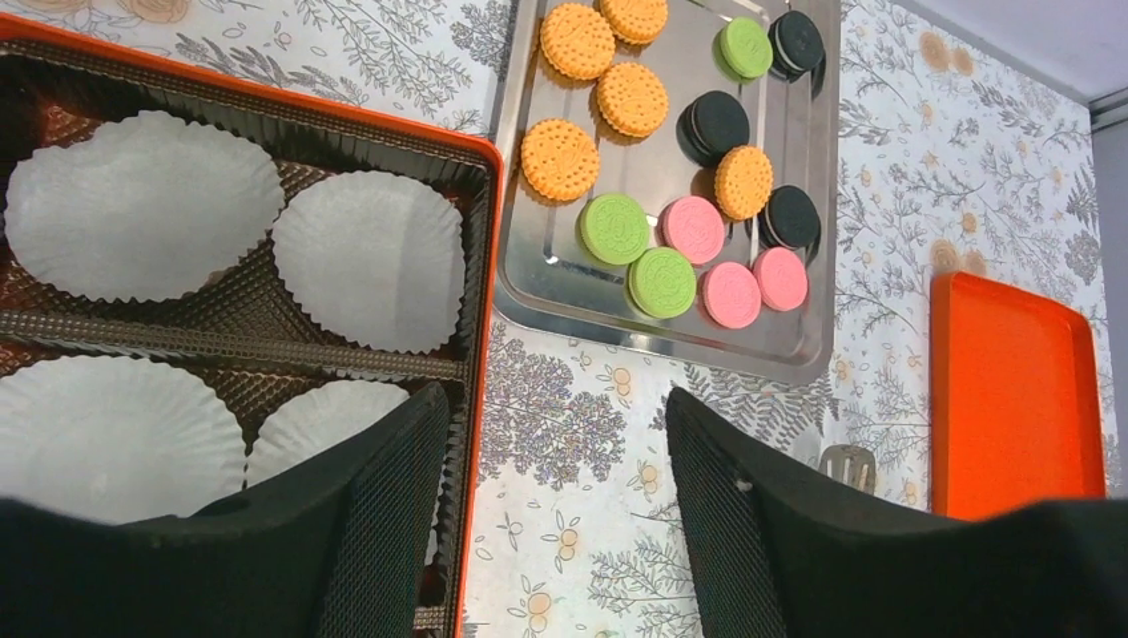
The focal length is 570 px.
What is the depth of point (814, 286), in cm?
40.9
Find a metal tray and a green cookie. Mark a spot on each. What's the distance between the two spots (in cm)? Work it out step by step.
Metal tray: pixel (562, 295), depth ≈ 33.4 cm
Green cookie: pixel (660, 278), depth ≈ 35.1 cm
Difference in the image plane ≈ 6.1 cm
Depth difference = 35.1 − 33.4 = 1.7 cm
Distance = √(difference in the image plane² + depth difference²) = √(6.1² + 1.7²) = 6.3 cm
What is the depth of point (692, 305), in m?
0.37
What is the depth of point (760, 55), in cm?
41.8
